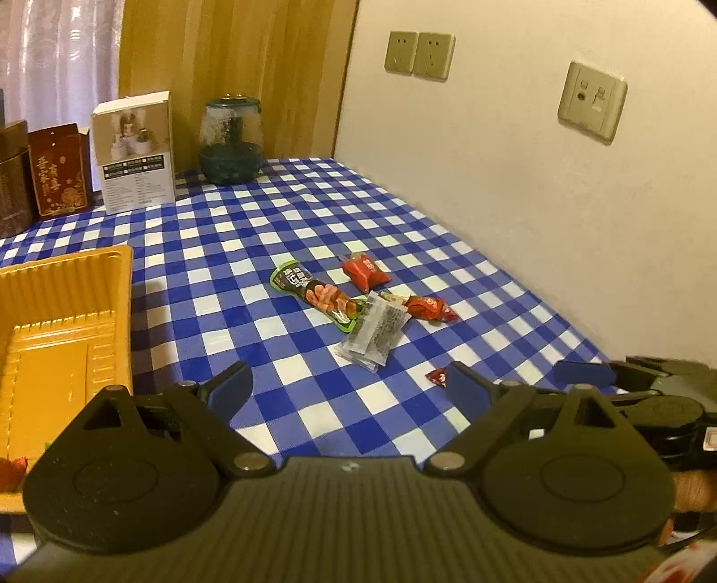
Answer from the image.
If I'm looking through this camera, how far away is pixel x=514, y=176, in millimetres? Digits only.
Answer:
432
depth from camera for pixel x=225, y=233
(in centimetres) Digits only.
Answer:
46.3
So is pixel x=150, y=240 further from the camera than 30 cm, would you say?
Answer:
yes
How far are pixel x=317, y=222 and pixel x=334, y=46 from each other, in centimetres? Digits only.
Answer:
46.2
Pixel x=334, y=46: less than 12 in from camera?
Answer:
no
